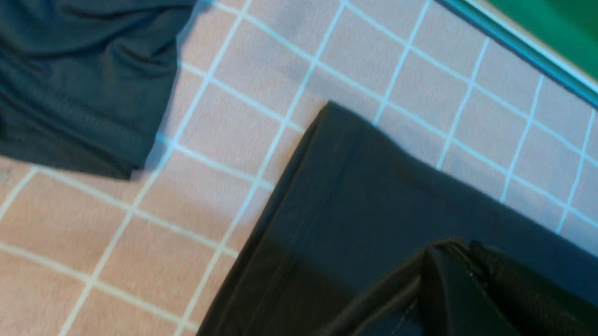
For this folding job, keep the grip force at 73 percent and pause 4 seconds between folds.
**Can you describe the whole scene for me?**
Dark pieces of fabric lie on a light surface marked with a grid of pale lines, one at the upper left and a larger one reaching towards the lower right. Part of something green shows in the top right corner. A dark shape, which may be part of the gripper, is at the lower right.

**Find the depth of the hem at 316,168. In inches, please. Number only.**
9

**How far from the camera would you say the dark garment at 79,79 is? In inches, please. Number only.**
8

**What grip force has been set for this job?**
73 percent

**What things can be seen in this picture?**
Dark pieces of cloth, a surface with a grid of pale lines, something green in a corner, and a dark shape at the lower right.

